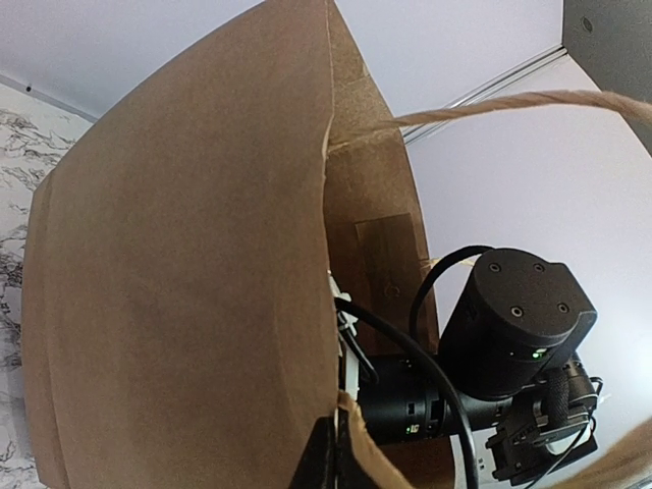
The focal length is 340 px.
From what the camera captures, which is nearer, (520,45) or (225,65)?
(225,65)

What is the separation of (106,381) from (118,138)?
12.8 cm

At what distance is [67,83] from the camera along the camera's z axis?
404 millimetres

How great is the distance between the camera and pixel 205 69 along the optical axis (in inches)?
5.51

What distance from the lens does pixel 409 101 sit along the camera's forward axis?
0.779 metres

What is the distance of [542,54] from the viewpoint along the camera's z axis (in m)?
0.718

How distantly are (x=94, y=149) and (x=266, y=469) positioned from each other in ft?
0.632

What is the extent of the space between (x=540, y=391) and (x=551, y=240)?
0.639m

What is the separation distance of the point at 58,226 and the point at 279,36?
17.2cm

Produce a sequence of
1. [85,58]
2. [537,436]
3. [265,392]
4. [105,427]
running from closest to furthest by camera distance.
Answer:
[265,392], [105,427], [537,436], [85,58]

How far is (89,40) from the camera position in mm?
364

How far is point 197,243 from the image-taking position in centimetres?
12.4

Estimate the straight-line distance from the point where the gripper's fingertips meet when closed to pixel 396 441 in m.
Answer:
0.099

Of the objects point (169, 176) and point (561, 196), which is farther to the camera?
point (561, 196)

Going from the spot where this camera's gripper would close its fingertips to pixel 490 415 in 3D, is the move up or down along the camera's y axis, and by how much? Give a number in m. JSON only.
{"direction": "down", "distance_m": 0.044}

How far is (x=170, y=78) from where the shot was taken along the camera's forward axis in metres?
0.150

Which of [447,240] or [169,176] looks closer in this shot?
[169,176]

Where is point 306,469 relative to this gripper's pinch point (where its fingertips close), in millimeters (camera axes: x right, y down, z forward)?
(-7, -5, -27)

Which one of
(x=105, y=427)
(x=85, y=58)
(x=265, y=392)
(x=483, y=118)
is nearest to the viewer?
(x=265, y=392)

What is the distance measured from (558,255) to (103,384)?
81.7 cm

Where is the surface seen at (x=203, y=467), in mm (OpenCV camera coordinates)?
(-50, 84, 109)

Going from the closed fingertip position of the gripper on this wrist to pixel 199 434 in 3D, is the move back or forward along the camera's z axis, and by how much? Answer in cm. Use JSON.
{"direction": "forward", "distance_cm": 1.9}

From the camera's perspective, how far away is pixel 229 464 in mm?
105

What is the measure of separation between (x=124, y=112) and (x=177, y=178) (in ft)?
0.252

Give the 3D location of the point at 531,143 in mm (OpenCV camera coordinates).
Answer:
(498, -270, 736)

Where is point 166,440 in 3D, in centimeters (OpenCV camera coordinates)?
(-7.0, 7.9, 11.8)

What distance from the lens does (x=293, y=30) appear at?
0.125 metres
